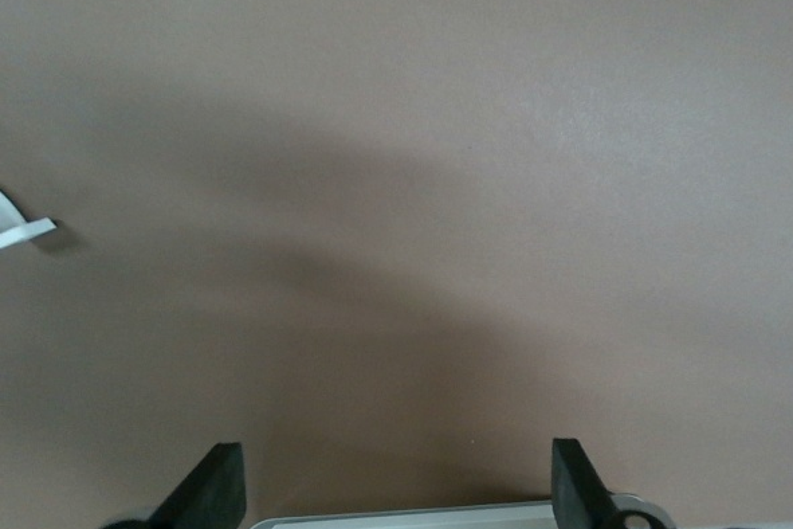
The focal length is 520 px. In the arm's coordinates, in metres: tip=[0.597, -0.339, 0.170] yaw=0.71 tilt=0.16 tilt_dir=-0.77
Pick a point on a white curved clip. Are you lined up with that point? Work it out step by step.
White curved clip: at (16, 231)
Going straight down, the gripper lands at: (413, 283)
Offset right in the image ≈ -0.232 m
Offset up in the image ≈ 0.044 m
Image right, in the arm's axes = (cos(yaw), sin(yaw)) = (cos(0.71), sin(0.71)) = (0.758, 0.652)
Image up, in the arm's axes = (-sin(yaw), cos(yaw)) = (-0.652, 0.758)
Move = offset right · image right + offset up · image up = -0.232 · (0.758, 0.652) + 0.044 · (-0.652, 0.758) = (-0.205, -0.118) m
Goal = tip + move = (0.597, -0.339) + (-0.205, -0.118) = (0.392, -0.457) m
Distance to move = √((-0.205)² + (-0.118)²) = 0.237 m
Lined up (within 0.02 m)? 0.237 ≥ 0.02, so no
